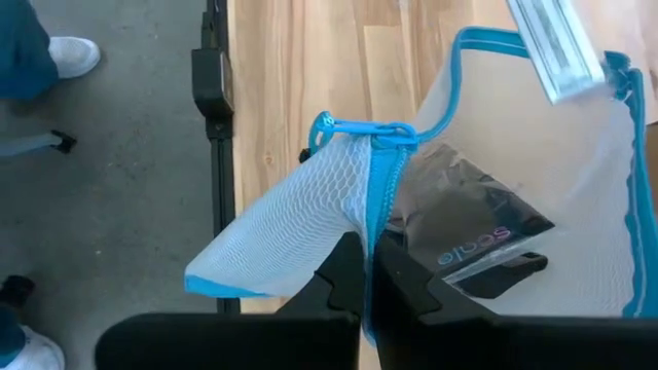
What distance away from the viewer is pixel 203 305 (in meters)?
0.926

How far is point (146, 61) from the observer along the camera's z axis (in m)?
1.003

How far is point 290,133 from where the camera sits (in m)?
0.330

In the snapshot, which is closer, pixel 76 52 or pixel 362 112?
pixel 362 112

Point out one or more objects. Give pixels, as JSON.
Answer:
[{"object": "dark flat packet", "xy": [467, 242]}]

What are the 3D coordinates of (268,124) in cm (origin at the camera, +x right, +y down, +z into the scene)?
(-6.1, -6.1, 32.8)

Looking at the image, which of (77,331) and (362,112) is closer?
(362,112)

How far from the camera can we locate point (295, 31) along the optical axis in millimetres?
345

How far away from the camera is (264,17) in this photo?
1.124ft

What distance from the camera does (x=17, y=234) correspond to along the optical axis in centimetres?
89.2

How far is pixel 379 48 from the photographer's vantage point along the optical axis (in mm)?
356

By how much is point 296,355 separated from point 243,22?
0.366 metres

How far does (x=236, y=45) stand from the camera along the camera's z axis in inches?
13.17

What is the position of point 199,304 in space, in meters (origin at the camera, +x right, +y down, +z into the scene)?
(-0.365, 0.327, 0.926)

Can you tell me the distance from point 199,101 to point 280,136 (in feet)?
0.269

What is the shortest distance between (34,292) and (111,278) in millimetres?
191

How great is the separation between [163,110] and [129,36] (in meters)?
0.261
